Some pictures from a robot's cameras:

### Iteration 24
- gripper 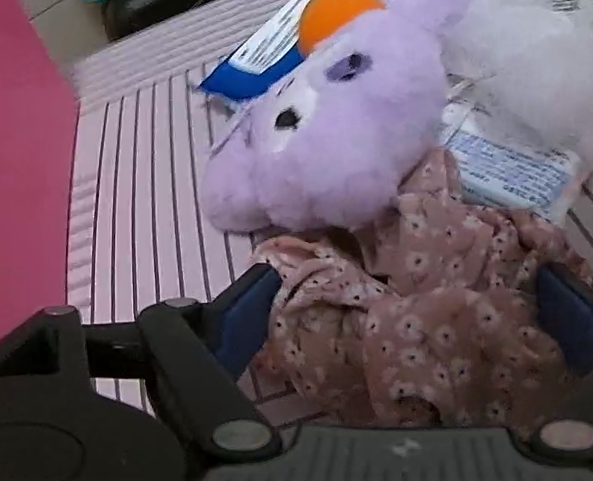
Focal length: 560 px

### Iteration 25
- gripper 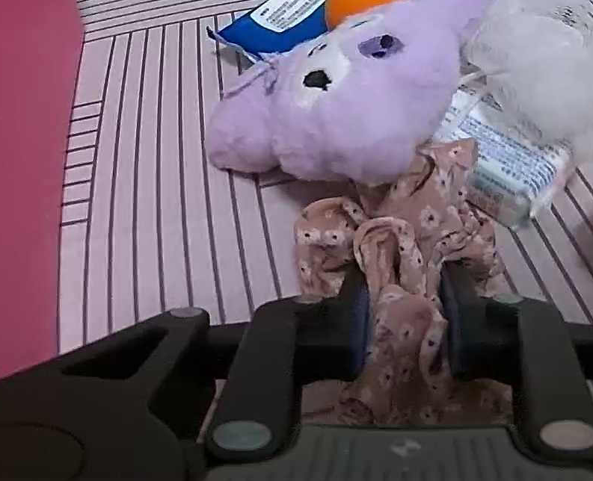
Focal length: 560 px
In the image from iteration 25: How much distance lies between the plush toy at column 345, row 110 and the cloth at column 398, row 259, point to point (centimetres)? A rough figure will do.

Approx. 4 centimetres.


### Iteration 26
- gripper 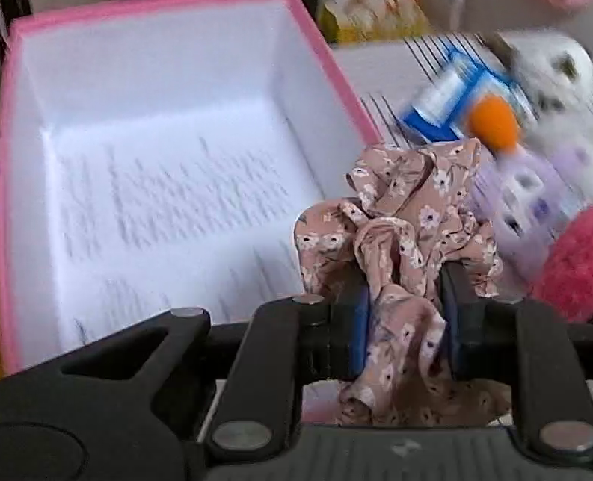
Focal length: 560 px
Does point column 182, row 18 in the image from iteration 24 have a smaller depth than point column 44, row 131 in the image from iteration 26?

Yes.


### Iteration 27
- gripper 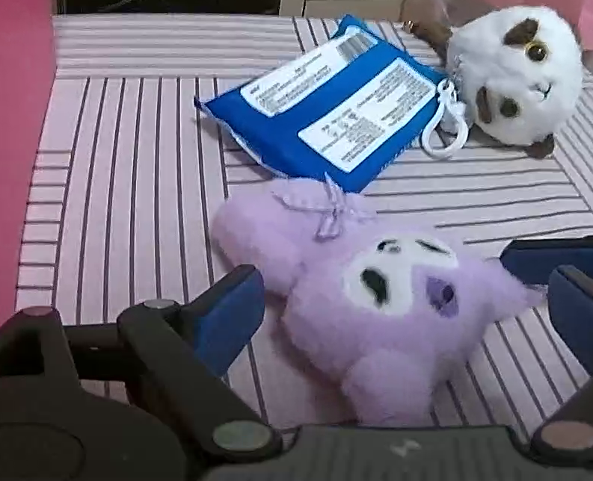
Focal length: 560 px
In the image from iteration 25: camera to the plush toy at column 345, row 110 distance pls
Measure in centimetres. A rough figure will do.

Approx. 15 centimetres.

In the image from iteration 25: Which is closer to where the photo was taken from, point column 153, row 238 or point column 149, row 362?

Point column 149, row 362.

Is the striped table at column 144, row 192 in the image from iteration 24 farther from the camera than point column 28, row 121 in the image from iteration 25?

Yes.

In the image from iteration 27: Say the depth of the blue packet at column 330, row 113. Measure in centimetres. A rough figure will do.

Approx. 26 centimetres.

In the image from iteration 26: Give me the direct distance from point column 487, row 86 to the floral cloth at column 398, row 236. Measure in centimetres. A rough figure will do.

Approx. 38 centimetres.

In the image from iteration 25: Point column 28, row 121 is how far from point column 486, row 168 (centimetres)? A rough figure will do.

Approx. 17 centimetres.

